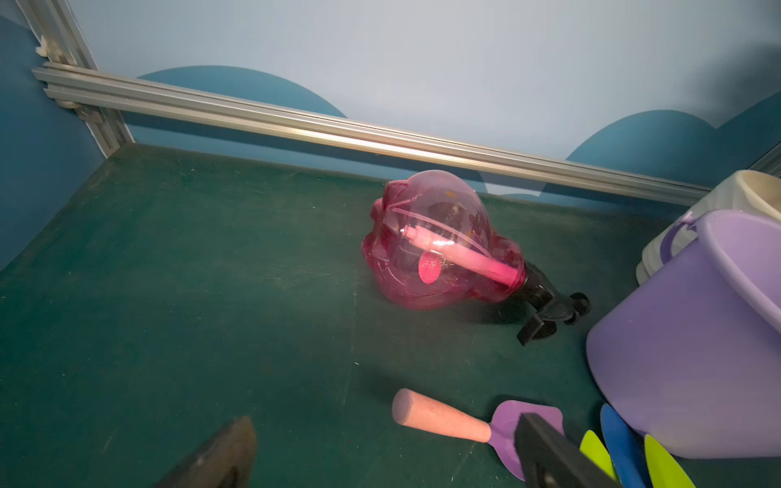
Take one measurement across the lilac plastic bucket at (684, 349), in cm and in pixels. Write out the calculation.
Real span ~ 19.4 cm
Edges: (683, 249), (683, 456)
Span in pixels = 456 - 249 = 207 px
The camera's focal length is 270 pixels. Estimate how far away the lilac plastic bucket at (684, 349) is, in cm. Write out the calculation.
Distance = focal length * real span / span in pixels = 270 * 19.4 / 207 = 25.3 cm
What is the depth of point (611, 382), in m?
0.303
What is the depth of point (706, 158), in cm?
51.0
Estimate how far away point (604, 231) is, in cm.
53.2
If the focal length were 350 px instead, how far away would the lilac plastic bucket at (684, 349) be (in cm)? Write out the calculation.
Distance = focal length * real span / span in pixels = 350 * 19.4 / 207 = 32.8 cm
